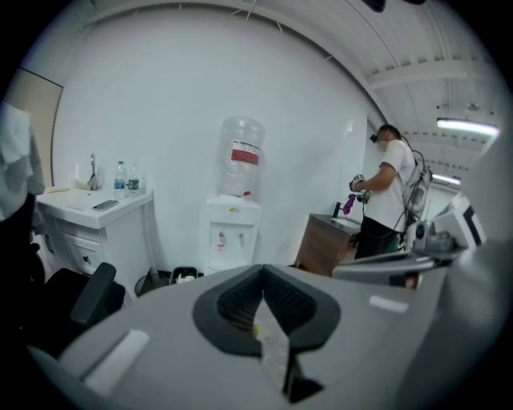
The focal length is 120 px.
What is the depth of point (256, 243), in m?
1.041
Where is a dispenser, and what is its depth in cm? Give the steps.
Pixel: (232, 232)
Edge pixels: (208, 234), (256, 235)
Span in pixels = √((256 − 208)² + (235 − 234)²) = 48 px
Physical span ≈ 26.8 cm
Depth = focal length × physical span / span in pixels = 120 × 26.8 / 48 = 67.0 cm
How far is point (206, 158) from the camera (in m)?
0.719
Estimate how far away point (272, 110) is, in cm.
77.3
